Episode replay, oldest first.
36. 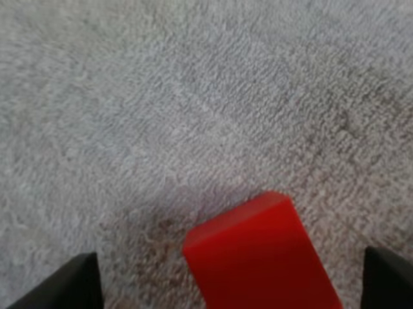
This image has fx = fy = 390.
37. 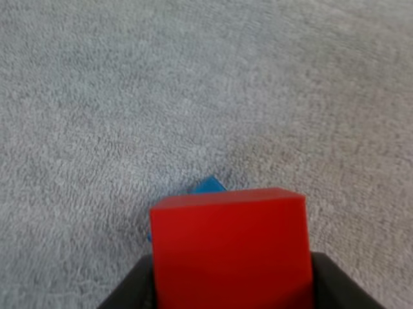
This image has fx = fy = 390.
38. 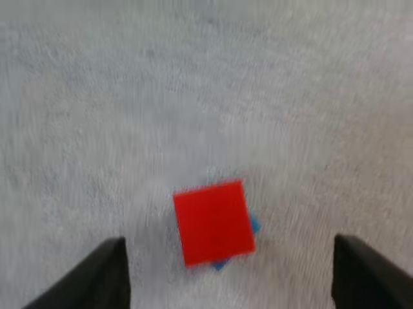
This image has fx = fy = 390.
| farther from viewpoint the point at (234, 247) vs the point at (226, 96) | the point at (226, 96) |
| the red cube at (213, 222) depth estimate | 19.3 cm |
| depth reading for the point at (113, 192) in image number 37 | 20.5 cm |
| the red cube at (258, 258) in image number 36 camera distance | 12.6 cm |
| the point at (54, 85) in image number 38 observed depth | 29.7 cm |
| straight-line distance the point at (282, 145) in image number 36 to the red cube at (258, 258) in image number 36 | 5.5 cm |
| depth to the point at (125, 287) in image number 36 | 16.2 cm |
